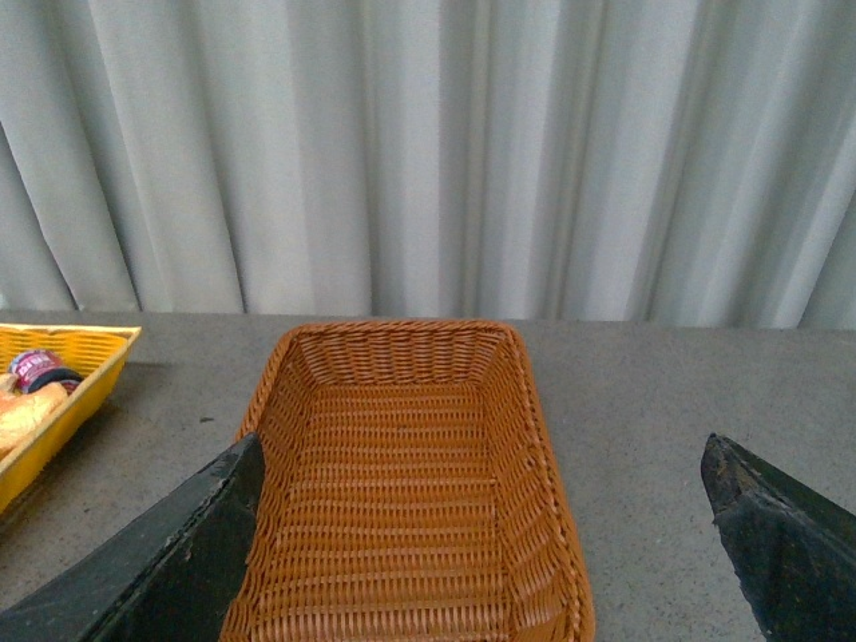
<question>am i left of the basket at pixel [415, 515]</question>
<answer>No</answer>
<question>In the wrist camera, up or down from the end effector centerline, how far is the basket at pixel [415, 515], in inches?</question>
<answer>Down 10 inches</answer>
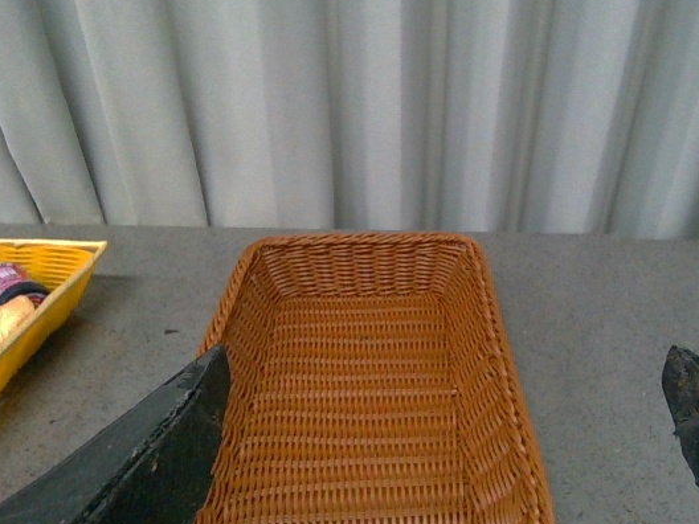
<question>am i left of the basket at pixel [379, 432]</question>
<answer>No</answer>
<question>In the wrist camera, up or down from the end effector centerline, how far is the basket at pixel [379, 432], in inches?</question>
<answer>Down 10 inches</answer>
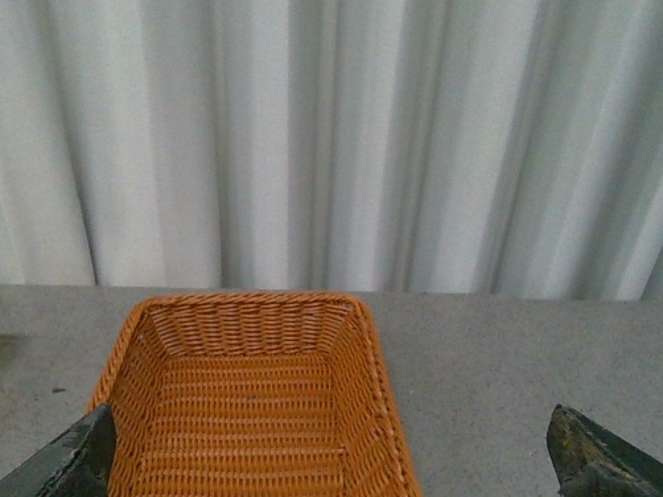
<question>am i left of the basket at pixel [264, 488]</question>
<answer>No</answer>
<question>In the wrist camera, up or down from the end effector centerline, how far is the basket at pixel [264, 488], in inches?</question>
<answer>Down 10 inches</answer>
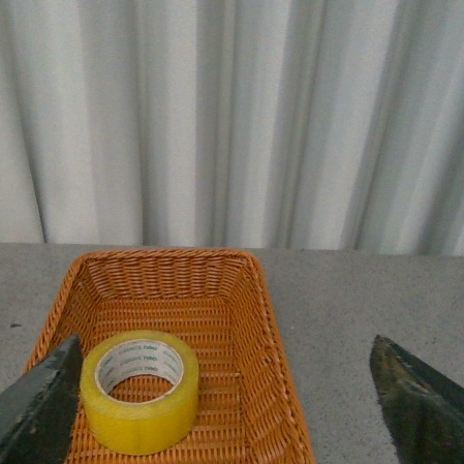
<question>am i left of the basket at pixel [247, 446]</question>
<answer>Yes</answer>
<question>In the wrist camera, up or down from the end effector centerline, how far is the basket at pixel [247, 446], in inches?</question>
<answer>Down 11 inches</answer>
